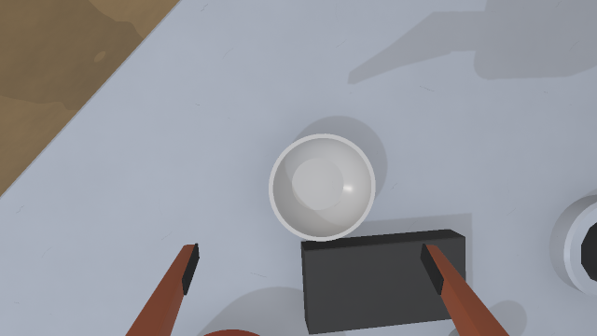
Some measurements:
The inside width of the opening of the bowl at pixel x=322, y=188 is 3.0 in.
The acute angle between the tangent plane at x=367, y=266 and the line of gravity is 90 degrees.
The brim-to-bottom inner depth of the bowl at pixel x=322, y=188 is 0.9 in.
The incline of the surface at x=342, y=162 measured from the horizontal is 37 degrees.
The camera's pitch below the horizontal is 82 degrees.
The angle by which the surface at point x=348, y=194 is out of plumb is 54 degrees.
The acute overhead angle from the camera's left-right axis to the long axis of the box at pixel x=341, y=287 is 3 degrees.
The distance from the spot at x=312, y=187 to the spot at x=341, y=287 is 3.2 in.
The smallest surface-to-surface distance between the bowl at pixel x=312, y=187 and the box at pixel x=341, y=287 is 0.2 in.
